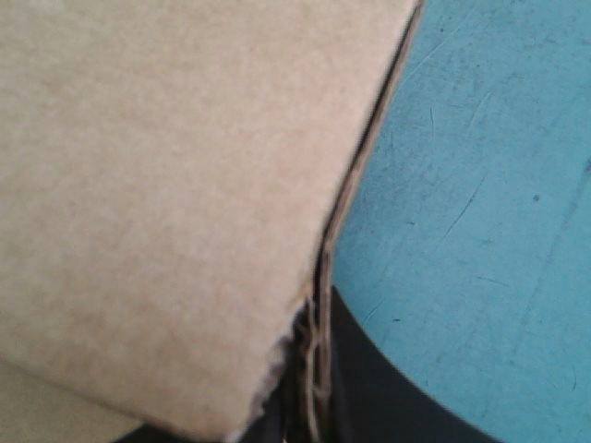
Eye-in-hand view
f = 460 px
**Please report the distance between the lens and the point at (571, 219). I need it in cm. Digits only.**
26.8

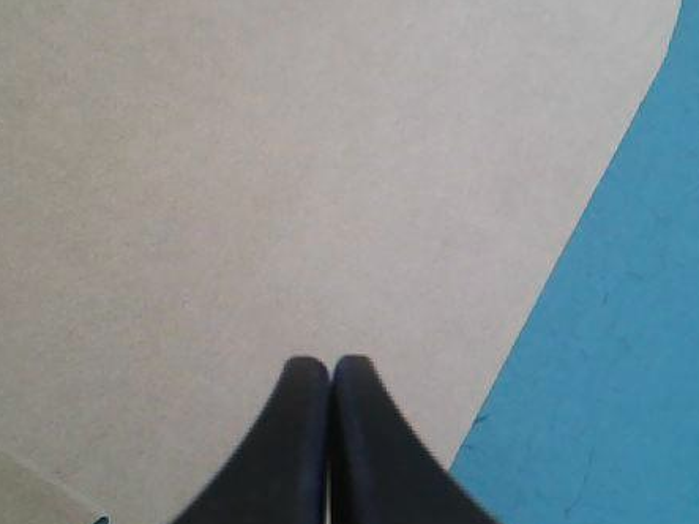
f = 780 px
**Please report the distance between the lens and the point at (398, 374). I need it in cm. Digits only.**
31.1

